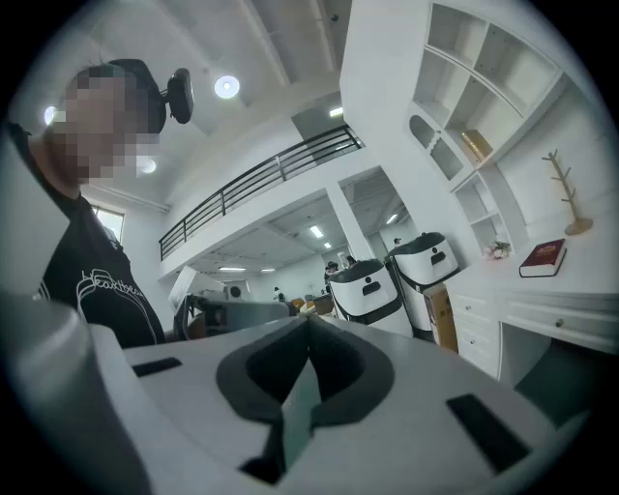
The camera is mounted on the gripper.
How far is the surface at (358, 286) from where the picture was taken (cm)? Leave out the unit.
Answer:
113.2
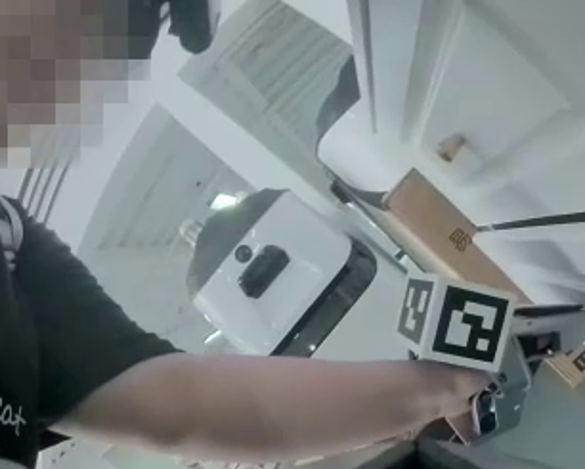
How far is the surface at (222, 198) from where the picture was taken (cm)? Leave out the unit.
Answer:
334.6
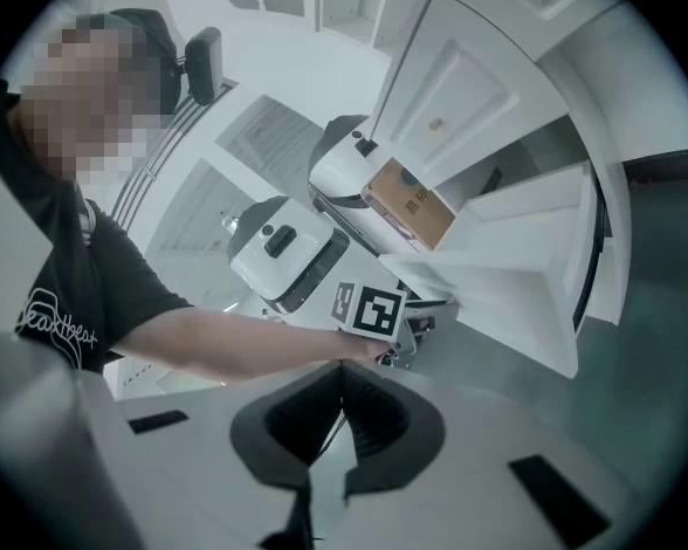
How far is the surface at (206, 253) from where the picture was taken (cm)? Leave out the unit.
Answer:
278.9
